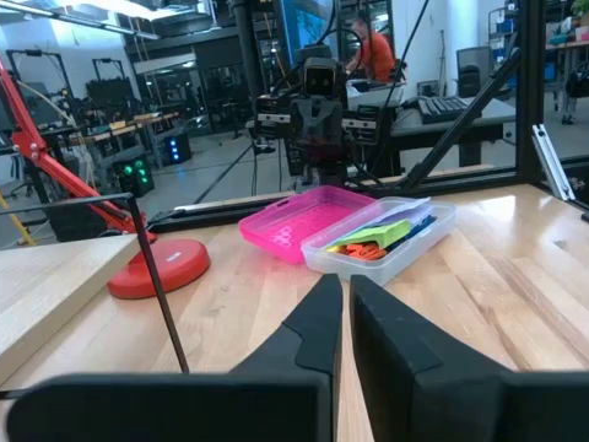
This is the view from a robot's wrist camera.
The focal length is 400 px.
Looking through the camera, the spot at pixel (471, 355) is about 0.062 meters away.
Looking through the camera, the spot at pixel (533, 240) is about 0.507 meters away.
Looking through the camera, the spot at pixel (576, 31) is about 4.142 meters away.
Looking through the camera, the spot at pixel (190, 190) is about 4.252 meters away.
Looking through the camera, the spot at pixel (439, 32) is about 4.504 meters away.
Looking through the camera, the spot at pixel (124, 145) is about 4.914 meters away.
